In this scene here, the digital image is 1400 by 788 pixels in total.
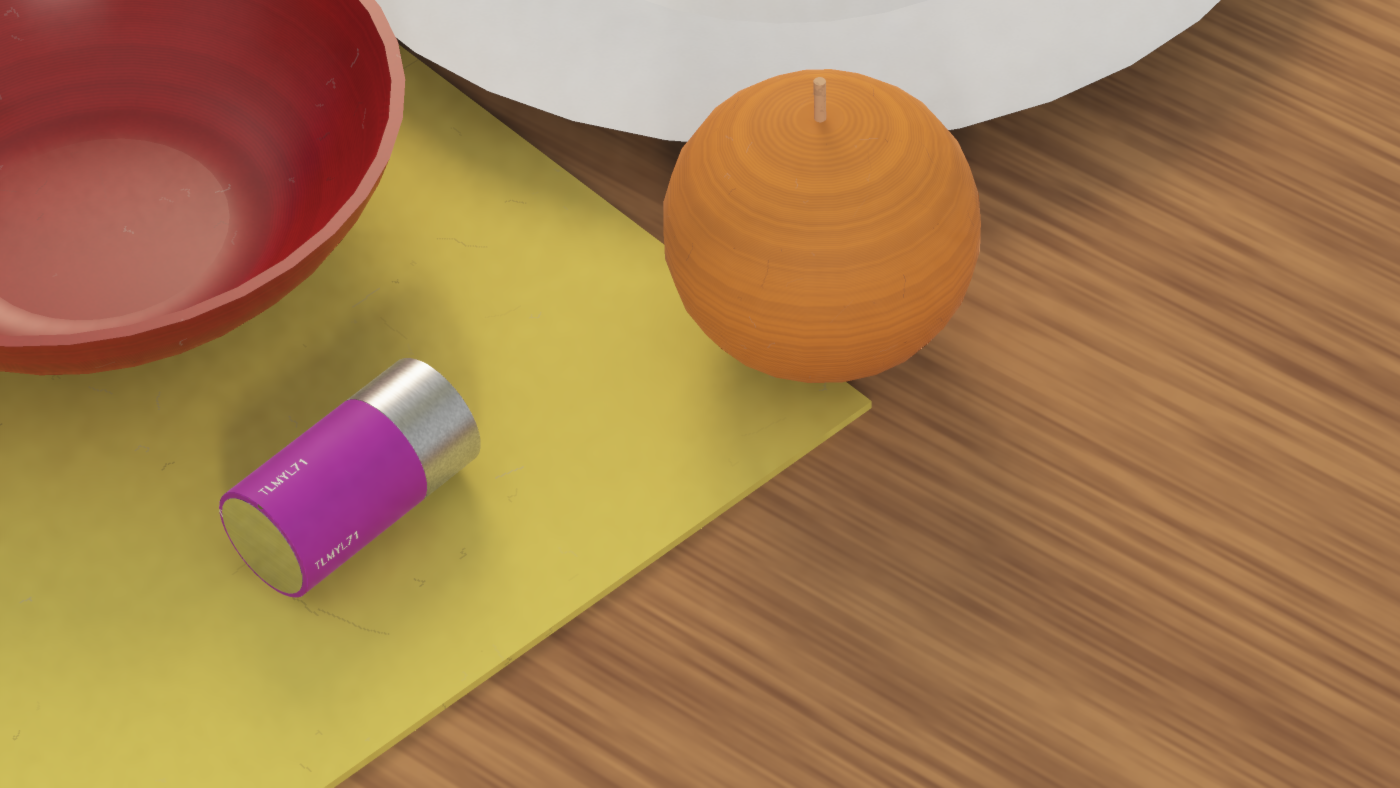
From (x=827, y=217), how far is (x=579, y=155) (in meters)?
0.113

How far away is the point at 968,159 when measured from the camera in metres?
0.866

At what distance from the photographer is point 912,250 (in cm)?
77.8

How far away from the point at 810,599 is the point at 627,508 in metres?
0.044

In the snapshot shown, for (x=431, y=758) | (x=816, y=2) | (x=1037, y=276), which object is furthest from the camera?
(x=816, y=2)

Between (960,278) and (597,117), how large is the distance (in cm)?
10.6

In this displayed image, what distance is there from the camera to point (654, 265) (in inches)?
33.18

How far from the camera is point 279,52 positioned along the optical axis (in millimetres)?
867

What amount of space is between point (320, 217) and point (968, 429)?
0.149m

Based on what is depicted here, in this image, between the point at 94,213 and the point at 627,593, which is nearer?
the point at 627,593

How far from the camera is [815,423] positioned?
31.84 inches

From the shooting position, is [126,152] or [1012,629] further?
[126,152]

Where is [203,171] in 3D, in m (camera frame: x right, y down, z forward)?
(-0.112, -0.050, 0.862)

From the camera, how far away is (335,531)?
2.521 feet

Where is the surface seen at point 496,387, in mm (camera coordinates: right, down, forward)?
(-44, -1, 819)

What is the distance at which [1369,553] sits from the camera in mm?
782

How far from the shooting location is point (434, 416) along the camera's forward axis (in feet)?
2.566

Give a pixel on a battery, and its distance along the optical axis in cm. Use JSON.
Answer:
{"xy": [350, 477], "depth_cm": 77.1}
